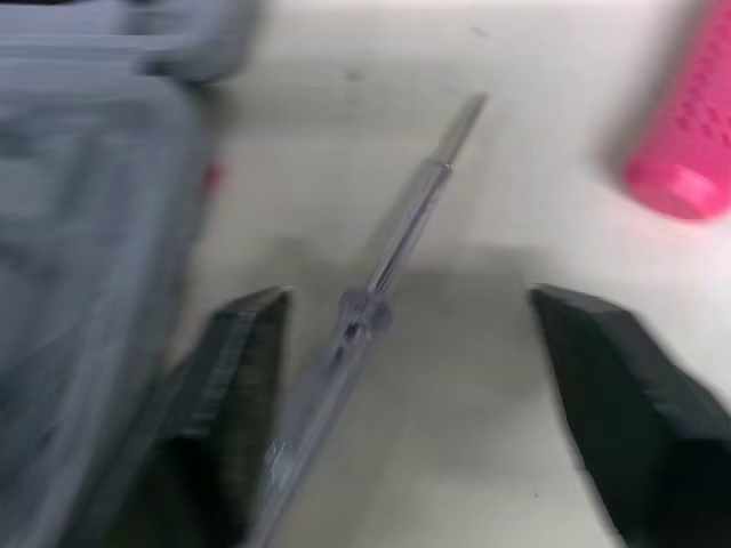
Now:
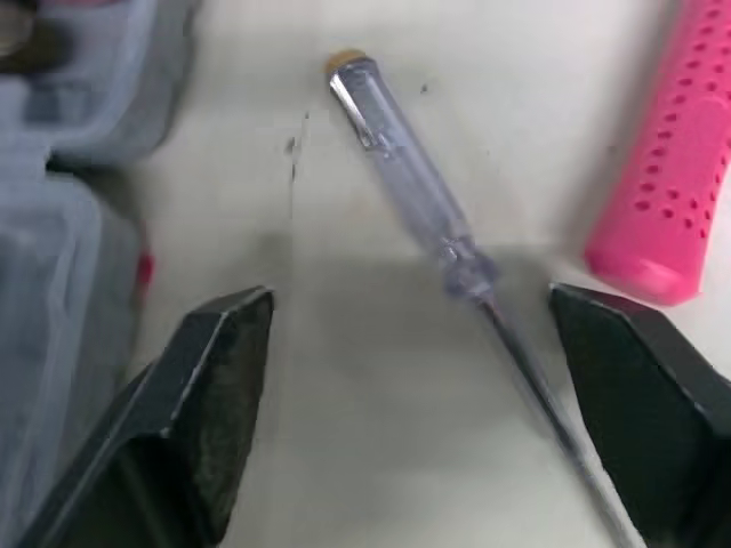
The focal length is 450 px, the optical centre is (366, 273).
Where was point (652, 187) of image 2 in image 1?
[684, 109]
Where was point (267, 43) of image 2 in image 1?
out of view
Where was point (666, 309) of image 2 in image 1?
[692, 228]
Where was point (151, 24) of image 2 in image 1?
out of view
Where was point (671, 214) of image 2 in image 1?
[700, 131]
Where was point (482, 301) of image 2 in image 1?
moved
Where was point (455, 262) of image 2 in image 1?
moved
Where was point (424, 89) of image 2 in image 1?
[470, 28]
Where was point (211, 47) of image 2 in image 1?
out of view
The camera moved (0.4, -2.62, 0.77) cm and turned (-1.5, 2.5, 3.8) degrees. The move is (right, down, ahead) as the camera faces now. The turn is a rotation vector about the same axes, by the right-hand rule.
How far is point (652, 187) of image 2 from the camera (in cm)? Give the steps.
Same point in image 1: (684, 109)
Lens distortion: small
With the camera's turn undone = (684, 109) rotated by (1.5, -2.5, -3.8) degrees = (647, 81)
Parallax in y = 81 − 187 = -106 px
Pixels from centre = 81 − 273 = -192 px
Depth = (focal length × move down − pixels from centre × move ahead) / parallax = (450 × (-2.62) − (-192) × 0.77) / (-106) = (-1179 − (-147.84)) / (-106) = -1031.16 / (-106) = 9.7 cm
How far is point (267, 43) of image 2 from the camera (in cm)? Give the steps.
Same point in image 1: out of view, so can't triangulate
Depth ≈ 12.3 cm
